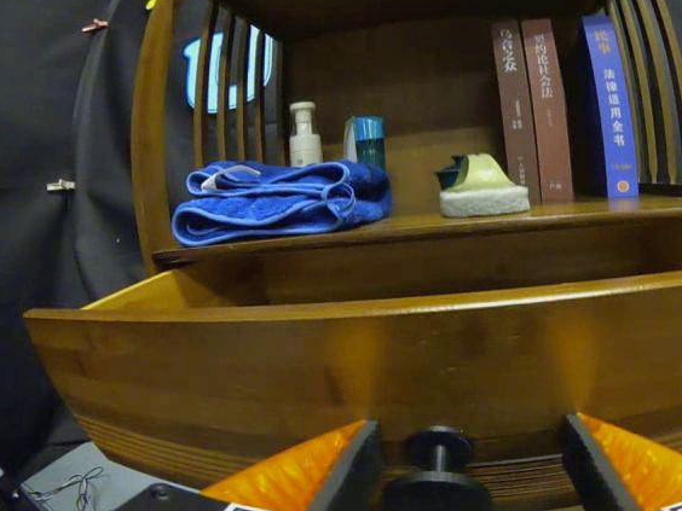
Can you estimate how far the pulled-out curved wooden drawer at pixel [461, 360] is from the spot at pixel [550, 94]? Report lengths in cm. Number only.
40.3
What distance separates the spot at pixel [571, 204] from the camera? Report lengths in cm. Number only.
31.6
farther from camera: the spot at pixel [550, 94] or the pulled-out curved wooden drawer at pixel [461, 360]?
spot at pixel [550, 94]
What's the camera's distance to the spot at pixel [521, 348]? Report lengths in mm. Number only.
116
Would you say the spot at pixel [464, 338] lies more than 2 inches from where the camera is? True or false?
True.
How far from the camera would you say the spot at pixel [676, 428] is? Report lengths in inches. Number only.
4.0
